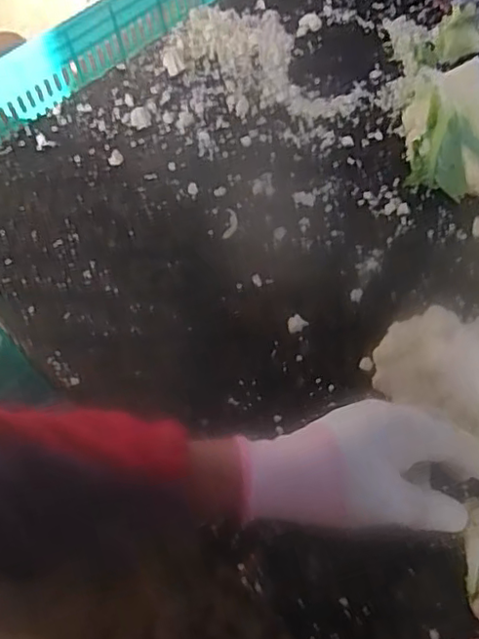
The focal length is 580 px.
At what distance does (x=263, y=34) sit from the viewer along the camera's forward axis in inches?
29.55

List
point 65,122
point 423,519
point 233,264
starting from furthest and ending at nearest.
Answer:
point 65,122 > point 233,264 > point 423,519

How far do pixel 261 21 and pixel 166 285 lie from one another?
371mm

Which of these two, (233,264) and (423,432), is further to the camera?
(233,264)

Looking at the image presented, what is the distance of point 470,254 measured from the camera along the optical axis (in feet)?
1.786

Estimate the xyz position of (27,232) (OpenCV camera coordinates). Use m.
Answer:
(-0.209, -0.076, 0.624)

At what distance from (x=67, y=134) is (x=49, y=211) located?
0.109m

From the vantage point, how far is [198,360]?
0.515 meters

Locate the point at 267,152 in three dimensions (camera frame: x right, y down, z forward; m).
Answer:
(0.031, -0.159, 0.650)

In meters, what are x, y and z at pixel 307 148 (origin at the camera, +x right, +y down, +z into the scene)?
(0.071, -0.162, 0.644)

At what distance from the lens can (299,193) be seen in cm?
60.3

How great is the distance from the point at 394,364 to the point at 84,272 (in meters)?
0.313

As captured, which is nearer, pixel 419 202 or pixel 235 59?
pixel 419 202

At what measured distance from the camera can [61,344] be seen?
547mm

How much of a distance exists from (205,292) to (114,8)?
24.99 inches

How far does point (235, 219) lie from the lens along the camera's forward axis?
1.960ft

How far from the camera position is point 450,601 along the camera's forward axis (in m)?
0.378

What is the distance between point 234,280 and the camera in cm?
55.5

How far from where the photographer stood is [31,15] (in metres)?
1.621

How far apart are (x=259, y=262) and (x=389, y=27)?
35.5 centimetres

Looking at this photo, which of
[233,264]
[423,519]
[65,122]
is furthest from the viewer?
[65,122]

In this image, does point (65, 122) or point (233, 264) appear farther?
point (65, 122)

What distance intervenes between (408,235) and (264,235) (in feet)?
0.437
